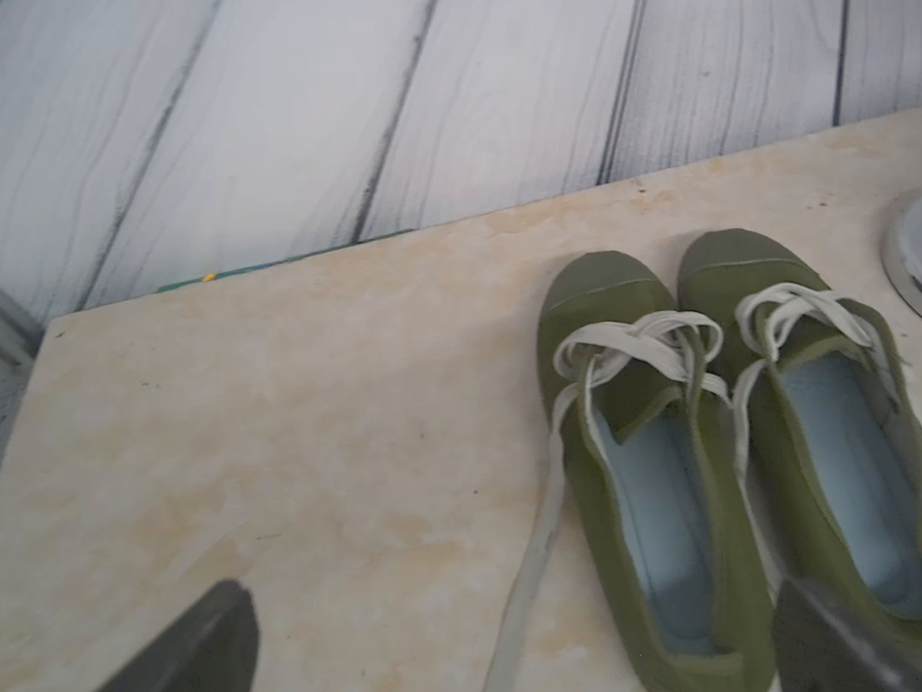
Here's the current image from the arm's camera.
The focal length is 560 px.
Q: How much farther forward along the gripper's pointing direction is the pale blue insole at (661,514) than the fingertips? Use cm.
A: 13.7 cm
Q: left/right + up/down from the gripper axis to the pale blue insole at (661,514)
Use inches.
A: right by 3.3 in / down by 5.4 in
